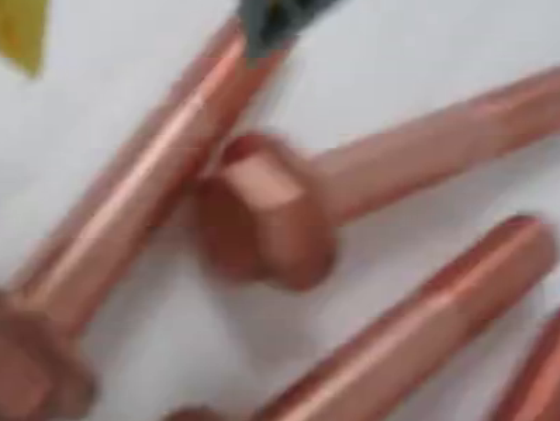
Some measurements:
Input: does the copper flanged bolts @ <379, 172> exceed 0.1 m in distance from the camera
Output: Yep
Input: So how far away from us is the spot at pixel <549, 10> in this picture? Reply in plain English.
Output: Close to 0.171 m.
Input: Hey, which is nearer the camera, the spot at pixel <251, 342> or the spot at pixel <427, 17>? Reply in plain English.
Output: That would be the spot at pixel <427, 17>.
Input: Tell me how far into the scene the spot at pixel <387, 111> sits, measured from the camera. Reply in plain English.
Output: 0.176 m or so.
Input: Let me know the depth of the spot at pixel <161, 37>. Reply in plain English.
Output: 0.181 m or so.
Input: Tell me how far into the scene the spot at pixel <214, 97> sits, measured from the camera. Reply in plain English.
Output: Its depth is about 0.170 m.
Input: What is the depth value of the spot at pixel <507, 10>? Reply in plain English.
Output: Somewhere near 0.170 m.
